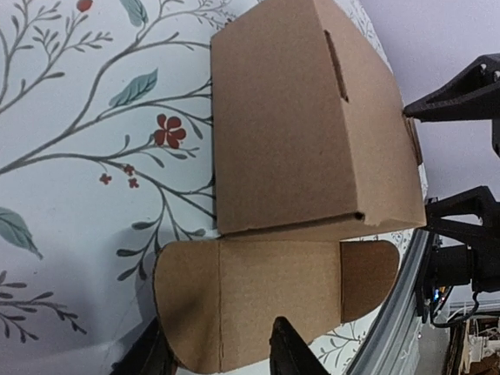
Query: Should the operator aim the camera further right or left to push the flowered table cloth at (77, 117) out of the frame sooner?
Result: right
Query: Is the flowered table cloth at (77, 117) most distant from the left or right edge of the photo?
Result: right
